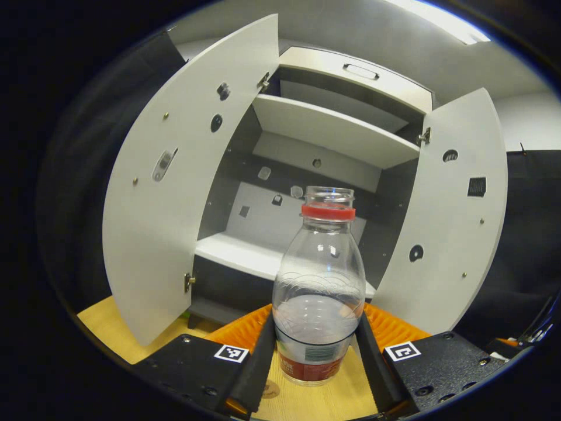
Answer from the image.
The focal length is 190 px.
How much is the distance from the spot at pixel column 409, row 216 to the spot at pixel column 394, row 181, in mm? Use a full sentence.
The Euclidean distance from the spot at pixel column 409, row 216 to the spot at pixel column 394, row 181 measures 204 millimetres.
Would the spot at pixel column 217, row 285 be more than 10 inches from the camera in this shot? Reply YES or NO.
YES
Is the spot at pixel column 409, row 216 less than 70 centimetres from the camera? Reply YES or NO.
YES
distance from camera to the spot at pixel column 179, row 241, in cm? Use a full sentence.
From where the picture was taken, the spot at pixel column 179, row 241 is about 35.6 centimetres away.
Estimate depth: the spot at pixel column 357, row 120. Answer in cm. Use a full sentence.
The spot at pixel column 357, row 120 is at a depth of 41.0 centimetres.
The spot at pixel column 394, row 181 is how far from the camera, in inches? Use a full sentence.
Along the camera's viewing axis, the spot at pixel column 394, row 181 is 21.2 inches out.
